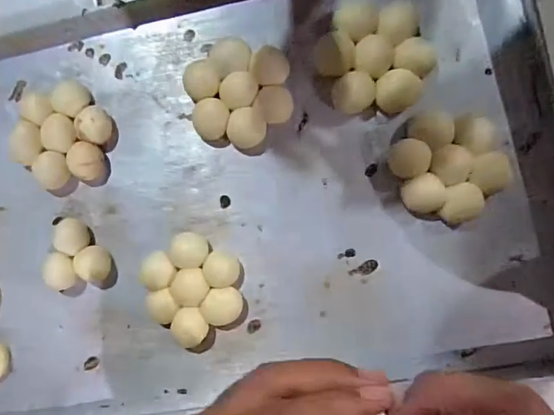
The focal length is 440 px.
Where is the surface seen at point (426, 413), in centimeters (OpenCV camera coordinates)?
(5.8, 8.2, 18.7)

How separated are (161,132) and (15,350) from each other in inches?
11.60

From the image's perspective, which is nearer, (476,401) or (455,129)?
(476,401)

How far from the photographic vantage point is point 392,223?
46.3 centimetres

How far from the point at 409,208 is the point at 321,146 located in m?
0.108

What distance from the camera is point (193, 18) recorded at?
18.58 inches

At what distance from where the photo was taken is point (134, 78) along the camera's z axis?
0.469 metres

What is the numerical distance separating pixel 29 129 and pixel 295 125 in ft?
0.936

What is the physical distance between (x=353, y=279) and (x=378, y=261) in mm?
32

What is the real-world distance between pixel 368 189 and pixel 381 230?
43 millimetres

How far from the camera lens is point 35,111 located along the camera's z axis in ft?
1.485

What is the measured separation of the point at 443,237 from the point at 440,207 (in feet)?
0.097

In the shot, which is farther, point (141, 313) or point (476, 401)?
point (141, 313)

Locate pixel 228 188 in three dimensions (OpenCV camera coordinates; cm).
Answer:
(-5.3, -2.0, 46.9)

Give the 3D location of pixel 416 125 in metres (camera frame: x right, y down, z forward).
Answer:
(0.138, -0.083, 0.463)

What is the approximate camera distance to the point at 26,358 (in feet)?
1.551

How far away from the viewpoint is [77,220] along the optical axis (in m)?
0.467

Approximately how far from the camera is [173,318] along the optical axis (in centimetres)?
45.0

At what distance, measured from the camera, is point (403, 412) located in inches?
7.51

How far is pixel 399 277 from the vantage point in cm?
46.2
